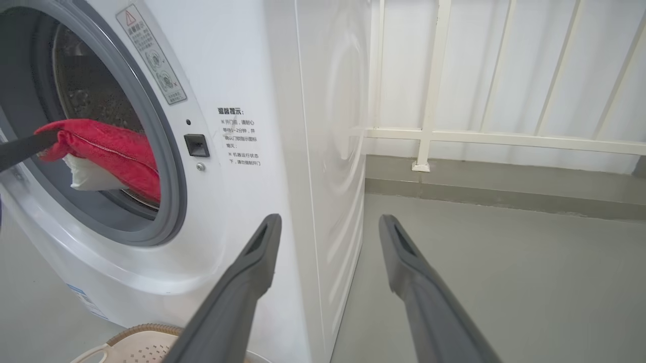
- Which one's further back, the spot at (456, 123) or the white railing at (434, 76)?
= spot at (456, 123)
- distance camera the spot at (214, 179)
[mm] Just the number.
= 256
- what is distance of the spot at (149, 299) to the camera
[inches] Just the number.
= 16.3
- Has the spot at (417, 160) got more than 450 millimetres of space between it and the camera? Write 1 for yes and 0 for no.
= 1
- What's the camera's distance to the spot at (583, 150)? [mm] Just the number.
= 908
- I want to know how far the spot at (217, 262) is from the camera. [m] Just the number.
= 0.304
